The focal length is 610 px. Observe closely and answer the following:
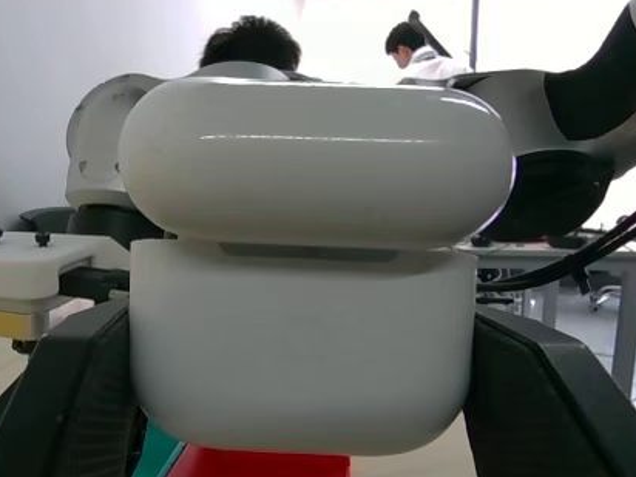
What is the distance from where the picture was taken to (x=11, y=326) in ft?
0.664

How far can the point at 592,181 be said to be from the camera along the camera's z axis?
0.316 m

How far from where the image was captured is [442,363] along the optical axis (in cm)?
8.3

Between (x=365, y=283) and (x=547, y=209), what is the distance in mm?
263

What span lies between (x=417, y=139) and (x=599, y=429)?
3.7 cm

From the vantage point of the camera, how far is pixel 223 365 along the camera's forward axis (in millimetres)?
82

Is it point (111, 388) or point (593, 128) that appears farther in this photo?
point (593, 128)

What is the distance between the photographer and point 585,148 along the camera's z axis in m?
0.312

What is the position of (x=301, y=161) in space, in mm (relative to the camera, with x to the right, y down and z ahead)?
(-2, -9, 75)

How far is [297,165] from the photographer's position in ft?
0.247

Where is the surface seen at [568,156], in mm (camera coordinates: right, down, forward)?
(120, -39, 311)

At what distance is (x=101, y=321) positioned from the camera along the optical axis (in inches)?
3.17

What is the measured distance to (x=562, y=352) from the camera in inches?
2.94

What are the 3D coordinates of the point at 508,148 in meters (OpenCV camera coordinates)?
(0.024, -0.011, 0.081)

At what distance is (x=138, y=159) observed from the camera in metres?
0.075

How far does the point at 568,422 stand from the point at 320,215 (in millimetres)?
36

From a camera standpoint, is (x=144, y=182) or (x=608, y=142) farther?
(x=608, y=142)

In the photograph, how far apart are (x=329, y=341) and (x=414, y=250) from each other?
0.056 ft

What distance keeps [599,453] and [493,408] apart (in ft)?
0.075

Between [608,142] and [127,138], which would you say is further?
[608,142]
